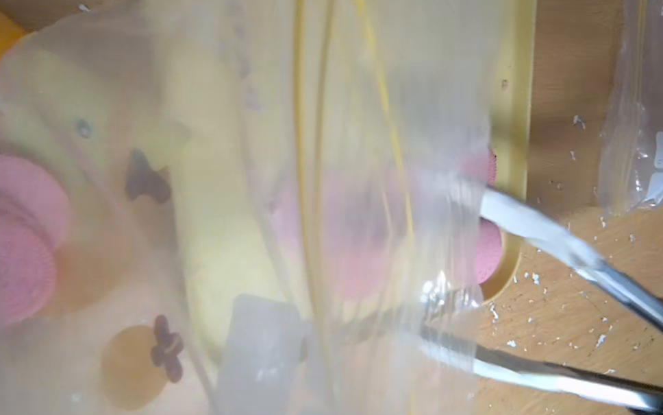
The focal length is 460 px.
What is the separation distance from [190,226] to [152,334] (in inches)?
1.91

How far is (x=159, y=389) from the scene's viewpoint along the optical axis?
0.210 meters

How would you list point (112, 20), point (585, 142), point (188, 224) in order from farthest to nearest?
point (585, 142), point (188, 224), point (112, 20)

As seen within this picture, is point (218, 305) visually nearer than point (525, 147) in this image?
Yes

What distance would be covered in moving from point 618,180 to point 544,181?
0.089 m

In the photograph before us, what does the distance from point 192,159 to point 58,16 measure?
0.071 meters

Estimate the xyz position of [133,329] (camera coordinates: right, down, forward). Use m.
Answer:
(-0.087, 0.051, 0.203)

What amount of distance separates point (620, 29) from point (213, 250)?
336 mm

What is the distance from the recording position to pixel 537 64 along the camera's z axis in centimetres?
31.1

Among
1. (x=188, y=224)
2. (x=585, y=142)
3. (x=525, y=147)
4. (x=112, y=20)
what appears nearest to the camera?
(x=112, y=20)

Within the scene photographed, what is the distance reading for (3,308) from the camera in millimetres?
180

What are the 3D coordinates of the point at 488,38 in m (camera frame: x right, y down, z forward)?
(0.095, -0.095, 0.276)

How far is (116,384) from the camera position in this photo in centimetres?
20.2

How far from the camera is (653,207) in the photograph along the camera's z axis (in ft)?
1.348

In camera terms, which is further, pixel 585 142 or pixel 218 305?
pixel 585 142

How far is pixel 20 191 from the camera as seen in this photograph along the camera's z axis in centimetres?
17.6

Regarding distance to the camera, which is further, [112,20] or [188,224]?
[188,224]

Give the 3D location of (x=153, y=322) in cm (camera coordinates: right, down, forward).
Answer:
(-7.9, 4.8, 20.7)

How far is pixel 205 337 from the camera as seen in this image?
0.217 metres

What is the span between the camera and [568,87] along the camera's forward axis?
33.0 centimetres

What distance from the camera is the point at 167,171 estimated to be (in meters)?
0.199

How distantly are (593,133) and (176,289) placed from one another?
31.9 cm

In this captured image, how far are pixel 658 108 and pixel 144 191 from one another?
0.402 meters
